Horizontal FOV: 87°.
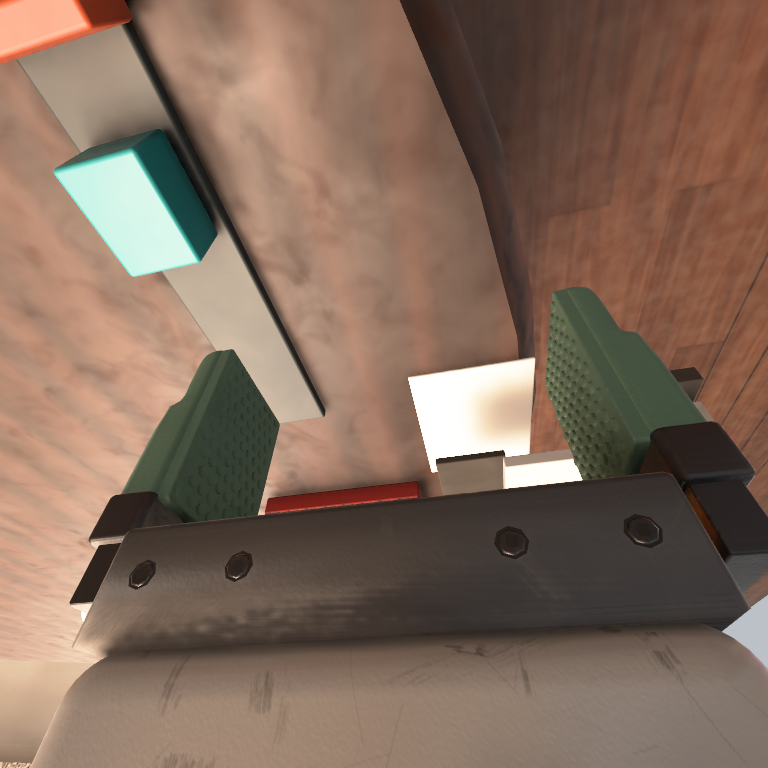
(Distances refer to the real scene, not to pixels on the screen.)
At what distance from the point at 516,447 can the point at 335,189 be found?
0.257 m

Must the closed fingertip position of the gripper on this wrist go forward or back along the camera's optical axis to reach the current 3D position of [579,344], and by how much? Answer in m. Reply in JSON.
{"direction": "back", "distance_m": 0.036}

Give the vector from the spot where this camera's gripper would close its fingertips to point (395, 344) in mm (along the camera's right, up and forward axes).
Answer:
(4, 21, 143)

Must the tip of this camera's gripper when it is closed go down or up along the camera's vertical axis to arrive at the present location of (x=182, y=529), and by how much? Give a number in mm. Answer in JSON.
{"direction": "down", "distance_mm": 32}

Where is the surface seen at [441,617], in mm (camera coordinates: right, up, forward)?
(8, -31, 54)

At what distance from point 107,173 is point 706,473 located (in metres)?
0.213

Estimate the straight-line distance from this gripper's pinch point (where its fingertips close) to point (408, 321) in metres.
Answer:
0.135

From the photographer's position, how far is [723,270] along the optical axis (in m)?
1.077

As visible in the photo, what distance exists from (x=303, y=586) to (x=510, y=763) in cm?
3.3

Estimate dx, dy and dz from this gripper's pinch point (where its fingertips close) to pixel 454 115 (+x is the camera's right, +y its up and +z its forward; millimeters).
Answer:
(28, 117, 53)

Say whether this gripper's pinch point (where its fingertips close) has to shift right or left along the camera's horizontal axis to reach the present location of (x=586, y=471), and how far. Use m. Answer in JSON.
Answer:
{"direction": "right", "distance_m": 0.049}

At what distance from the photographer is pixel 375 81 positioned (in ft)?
0.561

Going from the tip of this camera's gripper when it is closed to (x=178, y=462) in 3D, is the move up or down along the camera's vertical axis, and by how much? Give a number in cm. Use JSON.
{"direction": "down", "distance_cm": 2.4}

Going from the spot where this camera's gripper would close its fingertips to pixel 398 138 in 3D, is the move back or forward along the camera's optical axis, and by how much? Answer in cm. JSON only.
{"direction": "forward", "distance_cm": 5.5}

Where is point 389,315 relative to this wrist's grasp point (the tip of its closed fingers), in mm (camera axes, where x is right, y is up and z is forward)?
(0, 38, 126)

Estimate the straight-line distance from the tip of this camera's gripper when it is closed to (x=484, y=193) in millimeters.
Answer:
130

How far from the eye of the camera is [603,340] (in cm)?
9.2

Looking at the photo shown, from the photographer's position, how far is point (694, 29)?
28.80 inches

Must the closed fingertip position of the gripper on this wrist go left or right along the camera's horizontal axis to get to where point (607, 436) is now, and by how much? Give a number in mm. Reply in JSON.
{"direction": "right", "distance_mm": 43}

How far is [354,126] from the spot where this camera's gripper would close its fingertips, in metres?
0.124
